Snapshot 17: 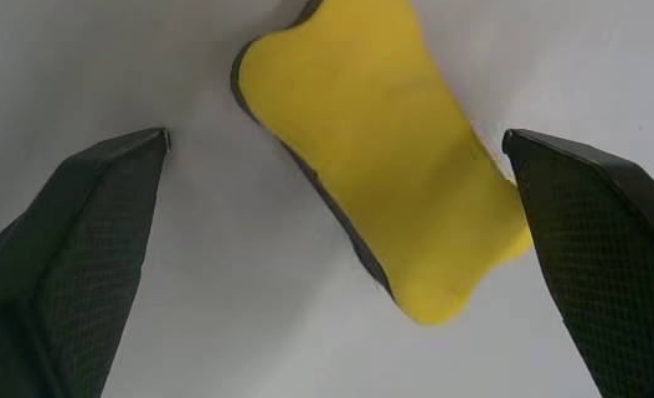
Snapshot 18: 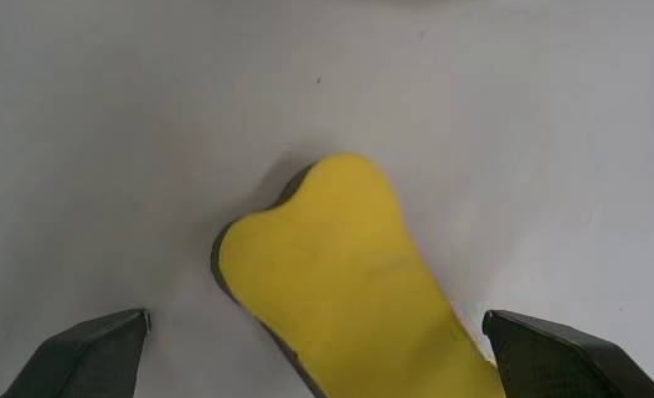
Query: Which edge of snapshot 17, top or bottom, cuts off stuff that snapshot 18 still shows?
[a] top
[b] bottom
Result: [a] top
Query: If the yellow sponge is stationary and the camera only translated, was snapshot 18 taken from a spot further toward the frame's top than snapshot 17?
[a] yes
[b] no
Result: [a] yes
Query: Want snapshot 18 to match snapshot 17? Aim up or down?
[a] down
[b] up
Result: [a] down
